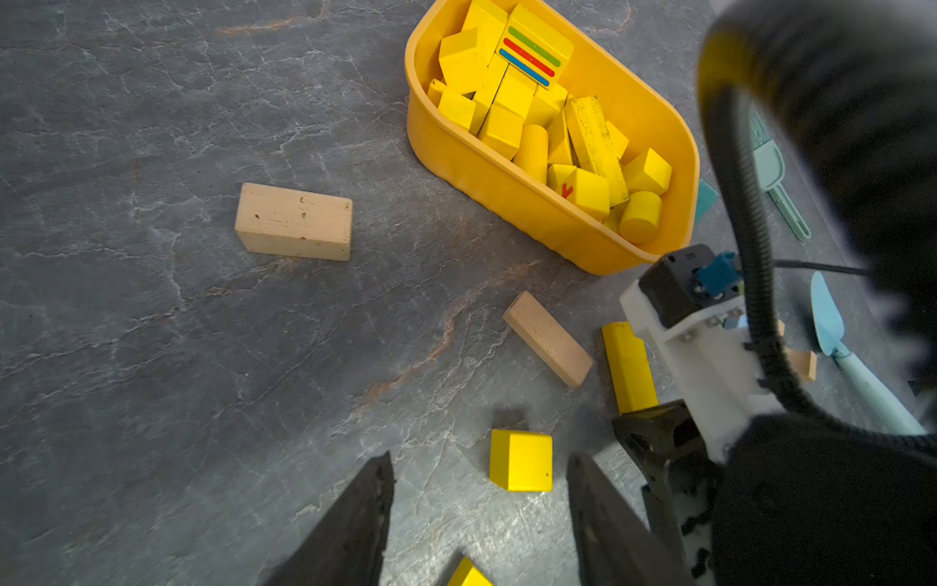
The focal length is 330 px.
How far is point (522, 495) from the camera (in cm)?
22.4
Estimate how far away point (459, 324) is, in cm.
24.1
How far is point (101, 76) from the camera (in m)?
0.204
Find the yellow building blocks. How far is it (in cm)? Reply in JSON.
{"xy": [533, 116], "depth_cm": 29.5}
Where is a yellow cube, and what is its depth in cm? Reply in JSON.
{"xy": [520, 458], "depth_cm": 19.9}
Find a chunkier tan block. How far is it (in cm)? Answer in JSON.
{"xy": [293, 224], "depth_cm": 19.2}
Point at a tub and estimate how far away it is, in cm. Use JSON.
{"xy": [511, 193], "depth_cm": 23.3}
